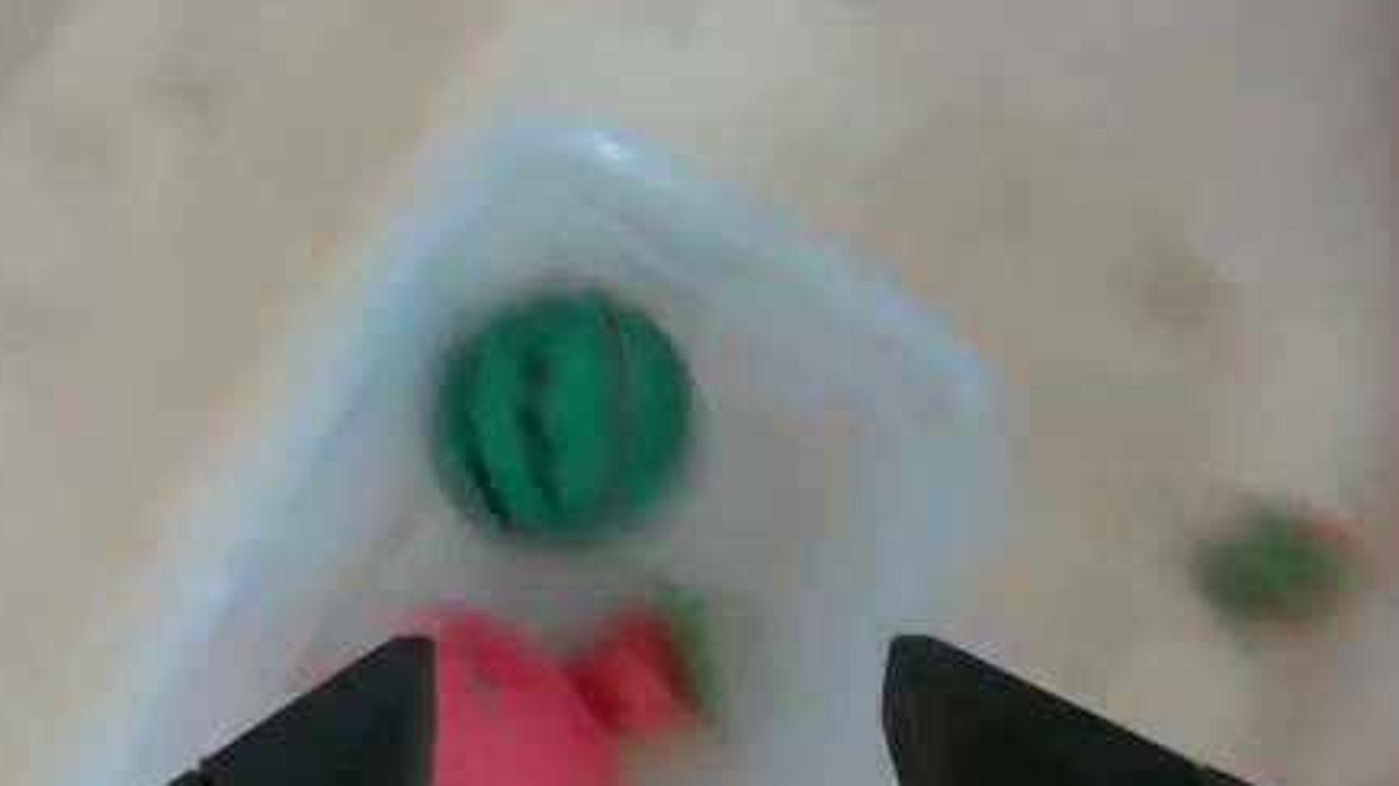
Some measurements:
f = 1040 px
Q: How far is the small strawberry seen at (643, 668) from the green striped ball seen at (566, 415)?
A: 6.5 centimetres
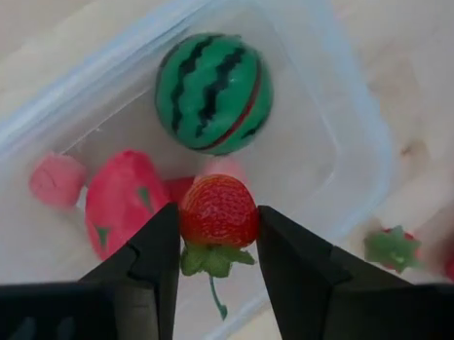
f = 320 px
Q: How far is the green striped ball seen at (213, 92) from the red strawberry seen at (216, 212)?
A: 6.3 centimetres
